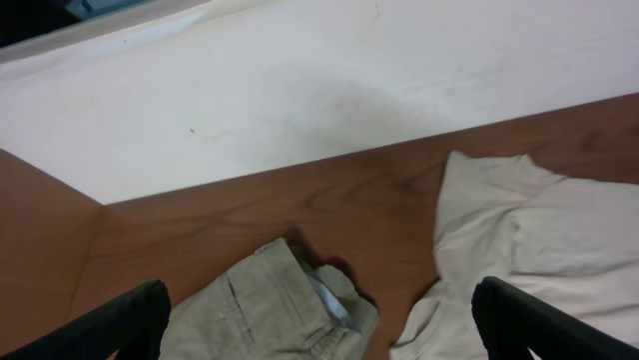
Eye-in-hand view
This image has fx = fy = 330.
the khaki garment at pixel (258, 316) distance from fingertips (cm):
40.7
